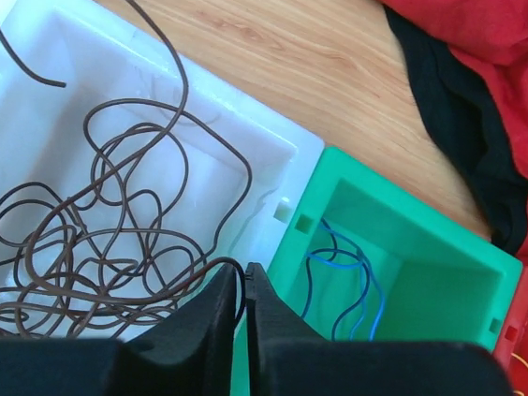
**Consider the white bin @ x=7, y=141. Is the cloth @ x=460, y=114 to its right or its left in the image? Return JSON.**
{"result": "right"}

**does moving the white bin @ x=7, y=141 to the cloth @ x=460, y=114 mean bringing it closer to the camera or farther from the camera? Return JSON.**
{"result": "farther"}

